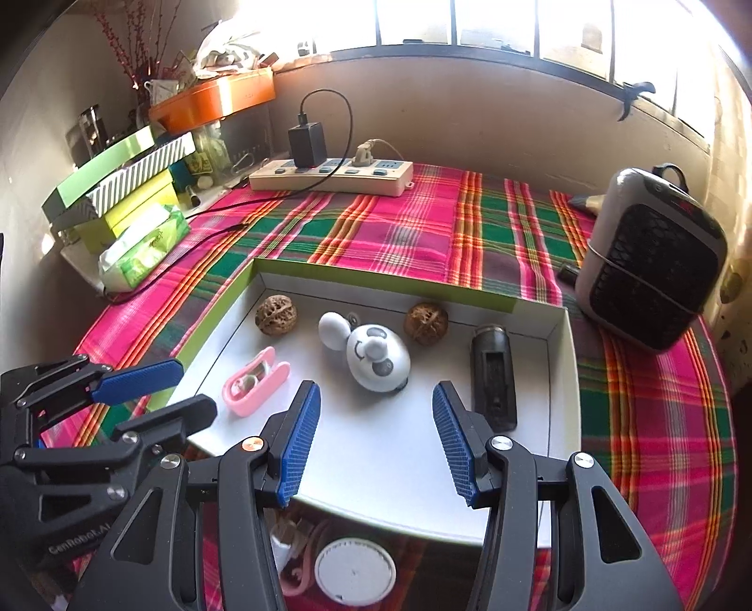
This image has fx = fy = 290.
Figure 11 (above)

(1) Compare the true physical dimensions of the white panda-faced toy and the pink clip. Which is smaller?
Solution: The pink clip
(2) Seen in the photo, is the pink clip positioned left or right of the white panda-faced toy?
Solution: Left
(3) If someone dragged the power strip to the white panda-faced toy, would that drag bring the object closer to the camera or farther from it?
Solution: Closer
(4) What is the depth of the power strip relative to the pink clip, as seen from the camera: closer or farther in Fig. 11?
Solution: Farther
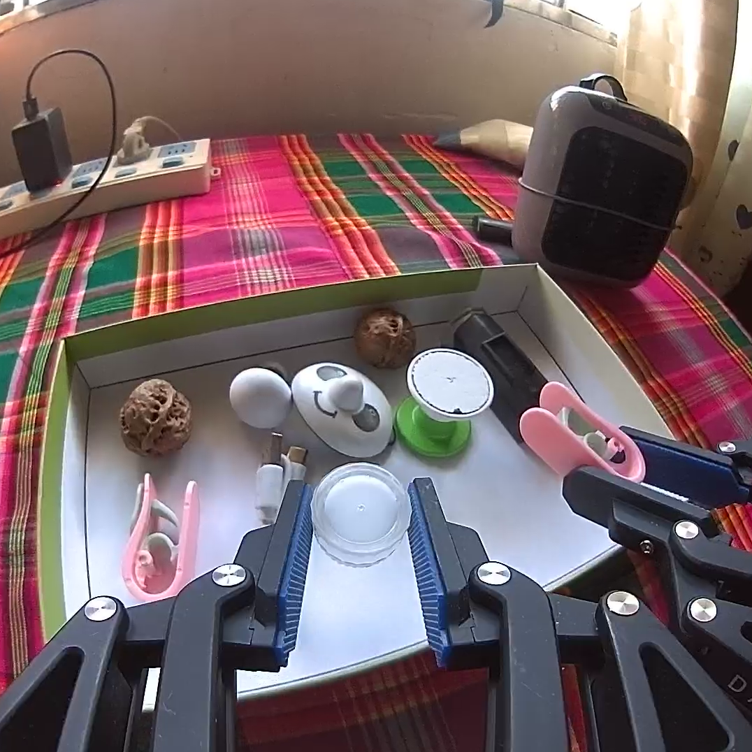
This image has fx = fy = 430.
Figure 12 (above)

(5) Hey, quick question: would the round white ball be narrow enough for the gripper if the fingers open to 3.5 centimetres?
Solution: Yes
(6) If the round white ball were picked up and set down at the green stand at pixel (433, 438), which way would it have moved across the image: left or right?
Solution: Right
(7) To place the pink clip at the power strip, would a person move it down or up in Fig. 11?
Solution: Up
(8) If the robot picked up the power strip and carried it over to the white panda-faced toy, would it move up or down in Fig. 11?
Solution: Down
